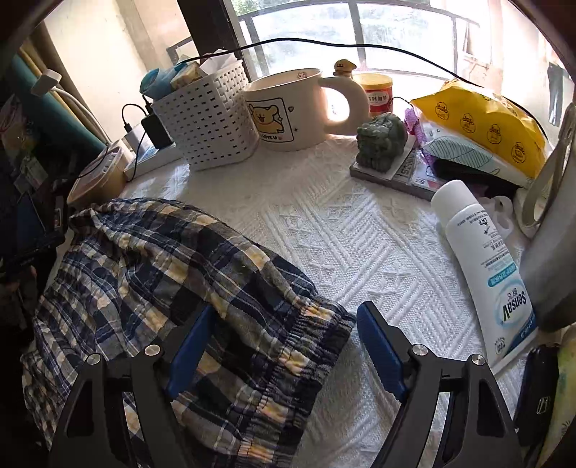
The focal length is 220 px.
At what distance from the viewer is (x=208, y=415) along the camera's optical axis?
0.260 feet

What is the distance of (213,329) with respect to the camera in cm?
10.6

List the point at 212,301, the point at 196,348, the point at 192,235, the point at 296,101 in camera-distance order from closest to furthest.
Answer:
the point at 196,348 → the point at 212,301 → the point at 192,235 → the point at 296,101

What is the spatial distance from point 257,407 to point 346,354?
55 mm

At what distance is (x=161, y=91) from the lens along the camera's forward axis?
17.1 cm

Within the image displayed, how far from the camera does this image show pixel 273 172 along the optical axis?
0.22 m

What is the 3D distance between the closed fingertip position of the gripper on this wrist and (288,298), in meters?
0.03

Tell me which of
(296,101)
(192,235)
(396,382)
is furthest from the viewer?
(296,101)

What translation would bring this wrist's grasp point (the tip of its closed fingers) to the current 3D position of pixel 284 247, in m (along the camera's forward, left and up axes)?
(0.030, 0.002, 0.036)

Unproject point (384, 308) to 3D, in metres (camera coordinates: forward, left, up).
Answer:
(0.115, -0.056, -0.035)

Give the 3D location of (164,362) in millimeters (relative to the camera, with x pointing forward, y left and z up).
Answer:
(64, 44, -42)

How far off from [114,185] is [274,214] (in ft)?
1.12

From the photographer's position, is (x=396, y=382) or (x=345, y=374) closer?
(x=396, y=382)

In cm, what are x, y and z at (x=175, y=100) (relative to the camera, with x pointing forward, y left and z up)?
(18.0, 12.0, 15.9)

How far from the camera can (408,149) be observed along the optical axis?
172 millimetres

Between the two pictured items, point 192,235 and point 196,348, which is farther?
point 192,235

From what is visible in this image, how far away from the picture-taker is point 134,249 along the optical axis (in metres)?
0.15

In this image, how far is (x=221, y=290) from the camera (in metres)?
0.11

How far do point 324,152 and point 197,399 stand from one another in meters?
0.23

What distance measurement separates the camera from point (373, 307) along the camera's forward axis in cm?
10.0

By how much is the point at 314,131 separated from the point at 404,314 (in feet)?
0.65

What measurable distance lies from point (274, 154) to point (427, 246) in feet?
0.62

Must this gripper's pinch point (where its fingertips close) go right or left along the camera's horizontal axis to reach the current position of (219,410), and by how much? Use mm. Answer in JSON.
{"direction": "left", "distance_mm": 33}

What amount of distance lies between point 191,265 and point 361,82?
0.770ft

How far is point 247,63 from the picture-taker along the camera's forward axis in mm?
266

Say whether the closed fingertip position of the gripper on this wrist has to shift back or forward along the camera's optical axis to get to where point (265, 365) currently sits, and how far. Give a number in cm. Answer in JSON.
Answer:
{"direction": "back", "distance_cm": 3.9}

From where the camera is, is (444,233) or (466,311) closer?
(466,311)
